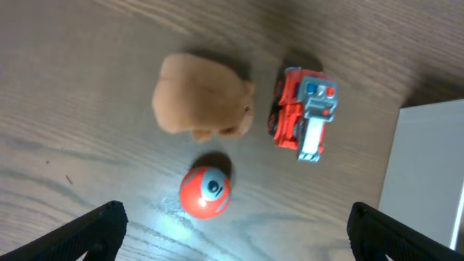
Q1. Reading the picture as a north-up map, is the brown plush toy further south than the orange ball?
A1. No

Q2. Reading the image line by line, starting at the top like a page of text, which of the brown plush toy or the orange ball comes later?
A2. The orange ball

